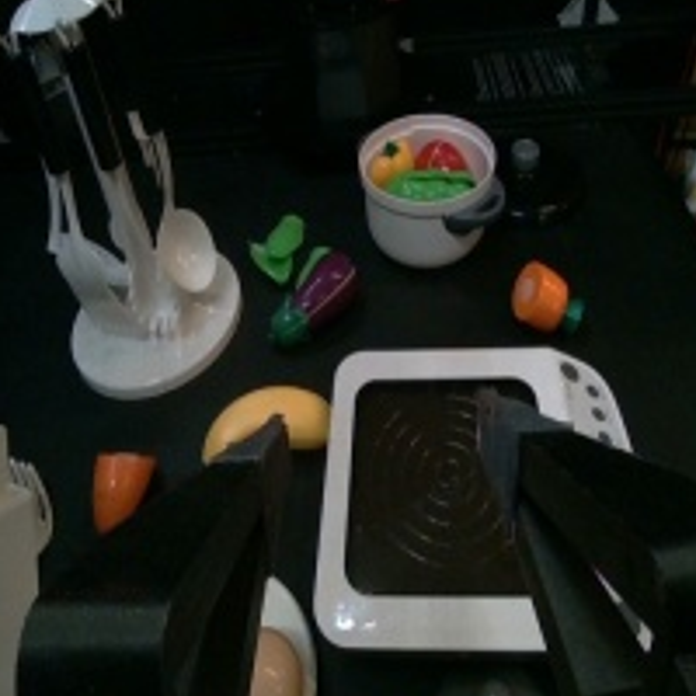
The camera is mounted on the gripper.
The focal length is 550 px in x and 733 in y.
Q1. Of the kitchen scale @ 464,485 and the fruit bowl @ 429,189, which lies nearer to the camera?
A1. The kitchen scale

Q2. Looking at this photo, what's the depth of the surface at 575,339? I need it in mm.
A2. Around 393 mm

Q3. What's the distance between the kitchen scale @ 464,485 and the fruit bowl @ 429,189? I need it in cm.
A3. Around 19.3 cm

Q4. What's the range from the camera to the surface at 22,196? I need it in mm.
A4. Around 591 mm

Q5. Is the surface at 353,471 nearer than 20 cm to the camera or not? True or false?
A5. False

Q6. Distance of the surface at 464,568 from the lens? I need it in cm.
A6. Around 27.4 cm

